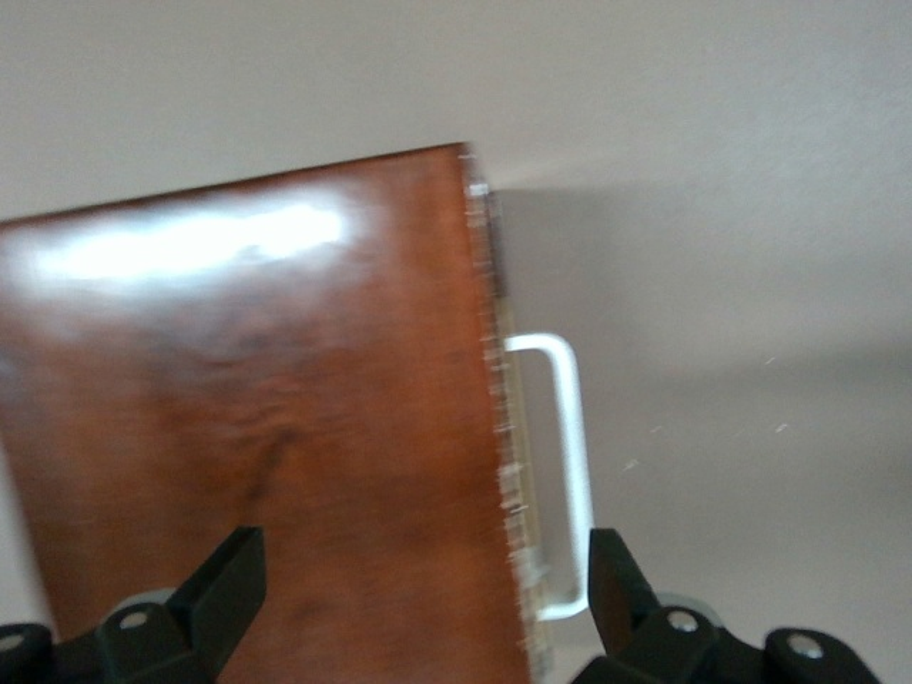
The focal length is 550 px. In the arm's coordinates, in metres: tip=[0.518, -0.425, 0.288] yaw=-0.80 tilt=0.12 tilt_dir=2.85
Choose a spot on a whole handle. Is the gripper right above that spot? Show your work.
Whole handle: at (574, 472)
Spot straight below the gripper: (458, 458)
Offset right in the picture ≈ 0.072 m
Offset up in the picture ≈ -0.089 m
Picture right, in the arm's axes = (cos(yaw), sin(yaw)) = (cos(-0.80), sin(-0.80)) = (0.697, -0.717)
Picture up, in the arm's axes = (-sin(yaw), cos(yaw)) = (0.717, 0.697)
Move = offset right × picture right + offset up × picture up = 0.072 × (0.697, -0.717) + (-0.089) × (0.717, 0.697) = (-0.014, -0.114) m
Goal = tip + move = (0.518, -0.425) + (-0.014, -0.114) = (0.504, -0.539) m
Length of the move = √((-0.014)² + (-0.114)²) = 0.115 m
Lined up (within 0.02 m)? 0.115 ≥ 0.02, so no
